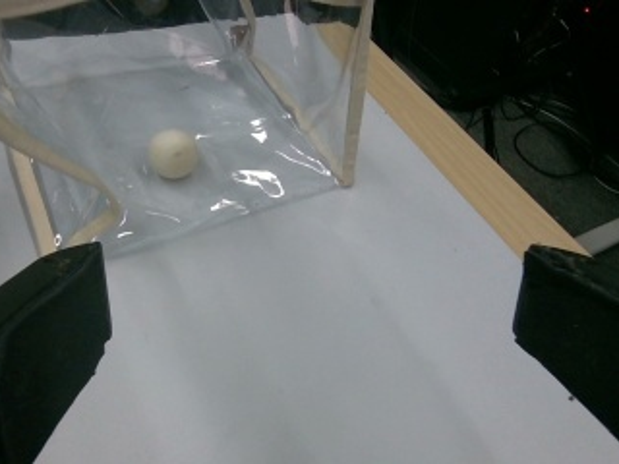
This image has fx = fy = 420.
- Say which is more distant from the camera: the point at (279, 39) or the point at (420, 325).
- The point at (279, 39).
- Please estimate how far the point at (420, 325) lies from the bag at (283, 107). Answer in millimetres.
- 245 millimetres.
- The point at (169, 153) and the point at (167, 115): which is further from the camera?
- The point at (167, 115).
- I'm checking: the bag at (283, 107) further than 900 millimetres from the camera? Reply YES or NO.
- NO.
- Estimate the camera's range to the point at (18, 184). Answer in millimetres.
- 300 millimetres.
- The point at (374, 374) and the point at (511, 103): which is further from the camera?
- The point at (511, 103).
